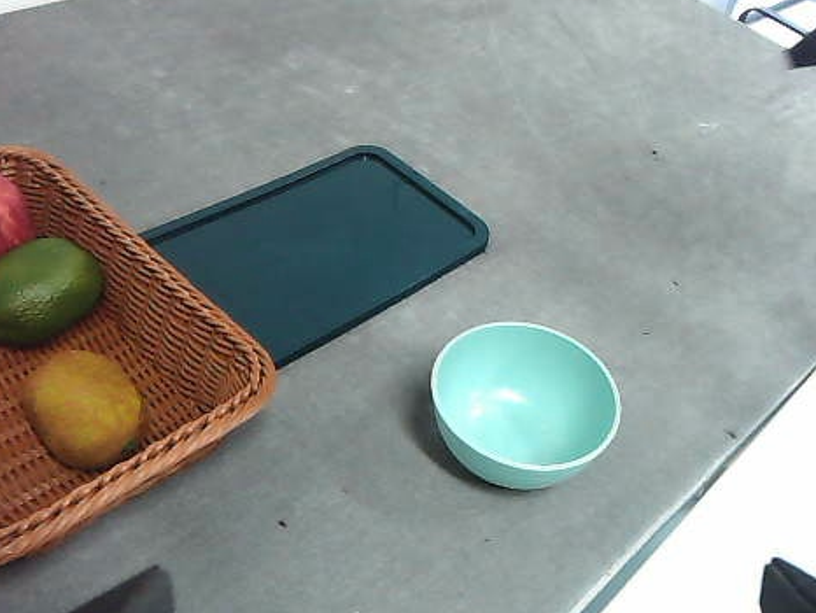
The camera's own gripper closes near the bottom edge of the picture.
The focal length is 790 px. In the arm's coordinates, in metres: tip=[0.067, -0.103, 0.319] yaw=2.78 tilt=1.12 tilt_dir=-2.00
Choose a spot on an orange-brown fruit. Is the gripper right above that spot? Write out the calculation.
Orange-brown fruit: at (83, 408)
Spot straight below the gripper: below the image
Offset right in the image ≈ -0.181 m
Offset up in the image ≈ 0.228 m
Image right, in the arm's axes = (cos(yaw), sin(yaw)) = (cos(2.78), sin(2.78)) = (-0.935, 0.354)
Image up, in the arm's axes = (-sin(yaw), cos(yaw)) = (-0.354, -0.935)
Move = offset right * image right + offset up * image up = -0.181 * (-0.935, 0.354) + 0.228 * (-0.354, -0.935) = (0.089, -0.277) m
Goal = tip + move = (0.067, -0.103) + (0.089, -0.277) = (0.156, -0.380) m
Distance to move = sqrt(0.089^2 + (-0.277)^2) = 0.291 m
Lined up (within 0.02 m)? 0.291 >= 0.02, so no
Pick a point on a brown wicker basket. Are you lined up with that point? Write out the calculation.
Brown wicker basket: at (161, 347)
Spot straight below the gripper: below the image
Offset right in the image ≈ -0.163 m
Offset up in the image ≈ 0.305 m
Image right, in the arm's axes = (cos(yaw), sin(yaw)) = (cos(2.78), sin(2.78)) = (-0.935, 0.354)
Image up, in the arm's axes = (-sin(yaw), cos(yaw)) = (-0.354, -0.935)
Move = offset right * image right + offset up * image up = -0.163 * (-0.935, 0.354) + 0.305 * (-0.354, -0.935) = (0.044, -0.343) m
Goal = tip + move = (0.067, -0.103) + (0.044, -0.343) = (0.111, -0.446) m
Distance to move = sqrt(0.044^2 + (-0.343)^2) = 0.346 m
Lined up (within 0.02 m)? 0.346 >= 0.02, so no
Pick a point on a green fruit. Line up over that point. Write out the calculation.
Green fruit: at (39, 288)
Spot straight below the gripper: below the image
Offset right in the image ≈ -0.232 m
Offset up in the image ≈ 0.313 m
Image right, in the arm's axes = (cos(yaw), sin(yaw)) = (cos(2.78), sin(2.78)) = (-0.935, 0.354)
Image up, in the arm's axes = (-sin(yaw), cos(yaw)) = (-0.354, -0.935)
Move = offset right * image right + offset up * image up = -0.232 * (-0.935, 0.354) + 0.313 * (-0.354, -0.935) = (0.106, -0.375) m
Goal = tip + move = (0.067, -0.103) + (0.106, -0.375) = (0.173, -0.478) m
Distance to move = sqrt(0.106^2 + (-0.375)^2) = 0.390 m
Lined up already (within 0.02 m)? 0.390 >= 0.02, so no
